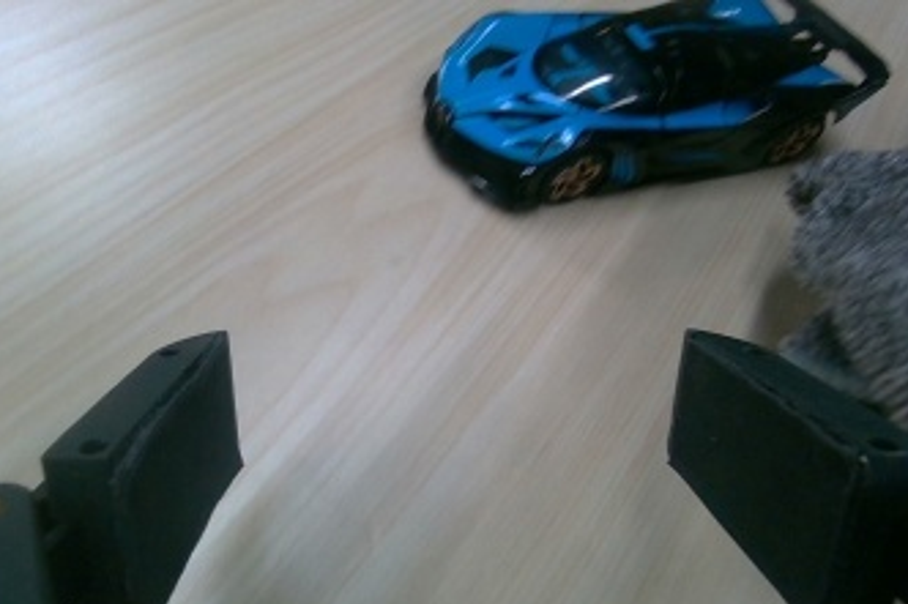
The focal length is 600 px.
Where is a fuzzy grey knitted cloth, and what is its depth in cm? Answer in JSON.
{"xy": [884, 252], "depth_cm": 12.2}
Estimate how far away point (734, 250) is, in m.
0.187
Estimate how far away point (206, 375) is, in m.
0.083
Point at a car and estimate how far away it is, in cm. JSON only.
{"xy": [586, 102], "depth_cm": 17.7}
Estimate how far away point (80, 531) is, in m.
0.063
